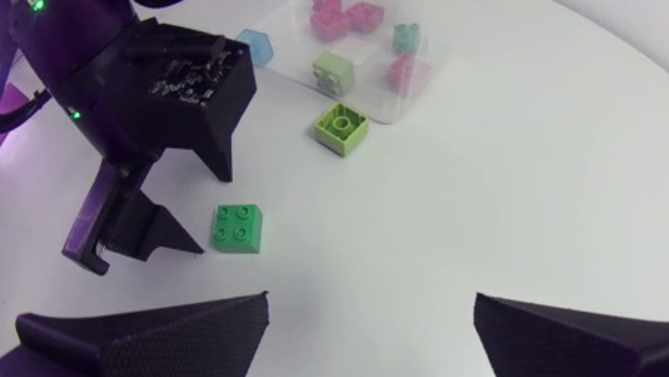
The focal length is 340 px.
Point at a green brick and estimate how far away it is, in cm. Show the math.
Position in the image: (236, 229)
Edge pixels: (235, 205), (235, 253)
Span in pixels = 253 - 205 = 48 px
Actual span ≈ 3.4 cm
Distance from the camera = focal length · actual span / span in pixels = 340 · 3.4 / 48 = 24.1 cm
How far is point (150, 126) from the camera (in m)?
0.12
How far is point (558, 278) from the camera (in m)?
0.24
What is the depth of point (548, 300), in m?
0.23
